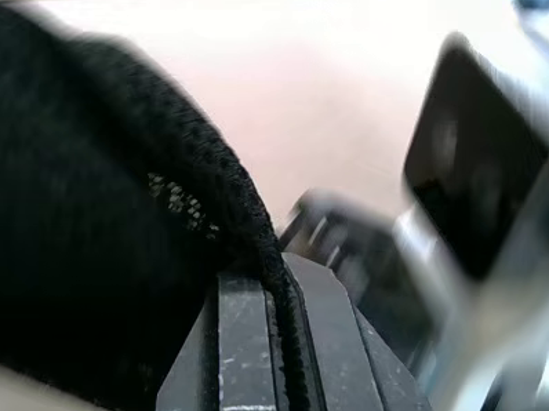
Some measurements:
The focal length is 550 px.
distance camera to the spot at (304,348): 2.7 inches.
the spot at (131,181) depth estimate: 3.4 inches.
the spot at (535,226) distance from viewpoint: 4.5 inches.
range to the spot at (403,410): 2.5 inches.
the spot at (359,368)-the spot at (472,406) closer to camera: The spot at (359,368).
